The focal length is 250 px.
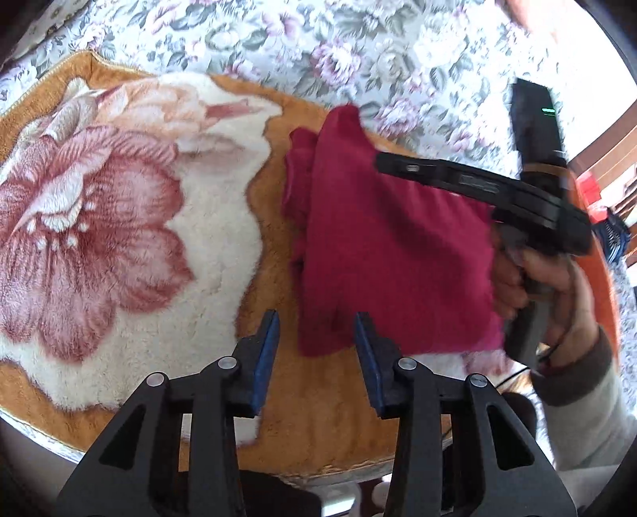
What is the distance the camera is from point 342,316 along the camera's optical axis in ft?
0.523

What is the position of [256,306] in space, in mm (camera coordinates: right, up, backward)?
(-42, -33, -168)

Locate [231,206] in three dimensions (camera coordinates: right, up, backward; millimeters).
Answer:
(-71, 45, -194)

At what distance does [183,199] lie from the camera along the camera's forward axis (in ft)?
0.575

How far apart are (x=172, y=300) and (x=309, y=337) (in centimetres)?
9.6

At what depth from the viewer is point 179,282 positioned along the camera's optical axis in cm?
14.8

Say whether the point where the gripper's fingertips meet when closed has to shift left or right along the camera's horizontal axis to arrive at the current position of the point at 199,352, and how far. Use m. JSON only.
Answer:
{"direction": "left", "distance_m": 0.074}

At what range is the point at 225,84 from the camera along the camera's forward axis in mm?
272

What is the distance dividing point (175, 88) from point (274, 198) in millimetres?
227

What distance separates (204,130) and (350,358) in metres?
0.265

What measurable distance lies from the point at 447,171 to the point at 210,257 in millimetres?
167

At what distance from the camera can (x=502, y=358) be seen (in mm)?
270

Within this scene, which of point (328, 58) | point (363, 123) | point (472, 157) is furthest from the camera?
point (472, 157)

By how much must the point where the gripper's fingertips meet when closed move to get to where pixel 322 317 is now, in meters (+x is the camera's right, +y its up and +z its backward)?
(0.005, -0.003, -0.026)

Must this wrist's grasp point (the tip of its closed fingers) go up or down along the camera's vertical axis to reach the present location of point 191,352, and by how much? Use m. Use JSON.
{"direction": "down", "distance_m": 0.024}

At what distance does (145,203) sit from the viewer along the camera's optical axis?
157mm

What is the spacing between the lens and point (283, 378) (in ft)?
0.509

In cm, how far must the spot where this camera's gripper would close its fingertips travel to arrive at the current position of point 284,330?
4.8

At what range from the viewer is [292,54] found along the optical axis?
0.904 ft

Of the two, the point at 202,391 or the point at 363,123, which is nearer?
the point at 202,391

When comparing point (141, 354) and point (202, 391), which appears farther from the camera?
point (141, 354)

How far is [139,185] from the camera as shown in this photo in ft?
0.525

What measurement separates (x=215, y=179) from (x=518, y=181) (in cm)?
22.8

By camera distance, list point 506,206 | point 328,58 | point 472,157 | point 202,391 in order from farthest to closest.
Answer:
point 472,157 → point 328,58 → point 506,206 → point 202,391

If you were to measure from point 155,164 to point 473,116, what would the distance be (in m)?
0.561

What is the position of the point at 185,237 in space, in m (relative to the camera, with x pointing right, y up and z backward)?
(-0.096, 0.017, -0.163)
